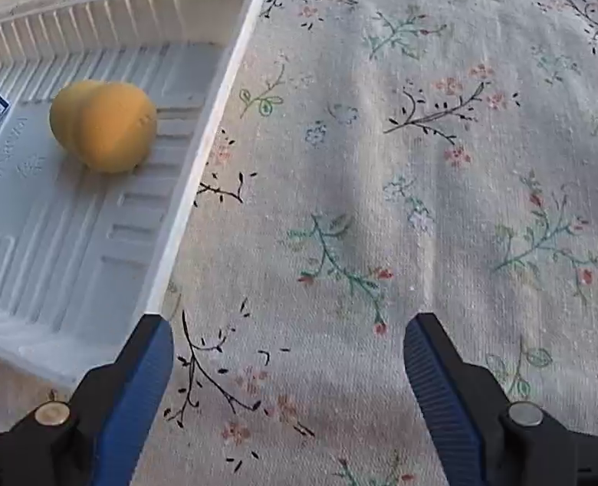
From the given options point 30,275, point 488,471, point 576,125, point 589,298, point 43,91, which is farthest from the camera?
point 43,91

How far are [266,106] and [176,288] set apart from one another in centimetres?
8.9

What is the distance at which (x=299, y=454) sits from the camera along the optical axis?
0.147 metres

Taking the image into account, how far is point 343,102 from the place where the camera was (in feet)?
0.631

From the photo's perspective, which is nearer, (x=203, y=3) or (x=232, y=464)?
(x=232, y=464)

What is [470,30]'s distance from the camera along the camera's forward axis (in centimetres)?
19.6

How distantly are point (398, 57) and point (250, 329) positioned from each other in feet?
0.438

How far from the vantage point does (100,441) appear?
0.073 meters

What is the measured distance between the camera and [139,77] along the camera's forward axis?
0.228 meters

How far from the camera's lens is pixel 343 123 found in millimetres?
188

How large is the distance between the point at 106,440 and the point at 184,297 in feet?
0.343

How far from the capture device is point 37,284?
7.64 inches

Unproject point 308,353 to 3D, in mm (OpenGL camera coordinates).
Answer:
(3, -38, -159)

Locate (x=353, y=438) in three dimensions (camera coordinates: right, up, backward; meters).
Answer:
(0.018, -0.064, -0.145)

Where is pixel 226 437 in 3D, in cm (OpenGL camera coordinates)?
(-2.5, -6.8, -15.4)

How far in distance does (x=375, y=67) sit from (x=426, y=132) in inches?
1.60

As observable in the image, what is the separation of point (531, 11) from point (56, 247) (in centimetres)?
25.7

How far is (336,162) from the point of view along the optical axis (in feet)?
0.599

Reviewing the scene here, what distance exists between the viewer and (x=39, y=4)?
29.2 centimetres

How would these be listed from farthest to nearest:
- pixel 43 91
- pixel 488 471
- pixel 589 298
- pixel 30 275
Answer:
pixel 43 91 > pixel 30 275 > pixel 589 298 > pixel 488 471

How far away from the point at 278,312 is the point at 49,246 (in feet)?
0.383

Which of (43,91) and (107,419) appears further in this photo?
(43,91)

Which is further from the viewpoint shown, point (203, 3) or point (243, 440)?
point (203, 3)
